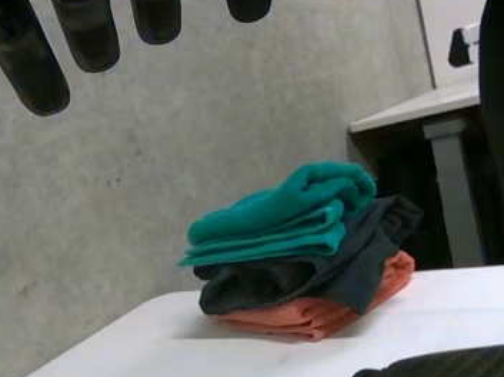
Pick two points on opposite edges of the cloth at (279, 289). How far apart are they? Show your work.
Physical size ~ 22.8 cm
Opposite edges: (215, 314), (398, 244)
Size in pixels = sqrt((398 - 215)**2 + (314 - 244)**2) = 196 px
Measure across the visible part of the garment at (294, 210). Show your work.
Physical size ~ 19.1 cm
Opposite edges: (199, 219), (367, 204)
Size in pixels = sqrt((367 - 199)**2 + (219 - 204)**2) = 169 px
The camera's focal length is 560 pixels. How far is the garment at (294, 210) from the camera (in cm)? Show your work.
Depth = focal length * physical size / size in pixels = 560 * 19.1 / 169 = 63.3 cm
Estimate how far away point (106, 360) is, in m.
0.732
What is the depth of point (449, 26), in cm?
235.2
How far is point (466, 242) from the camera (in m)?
1.752
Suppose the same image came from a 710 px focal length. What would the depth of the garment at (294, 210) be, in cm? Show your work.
Depth = focal length * physical size / size in pixels = 710 * 19.1 / 169 = 80.2 cm
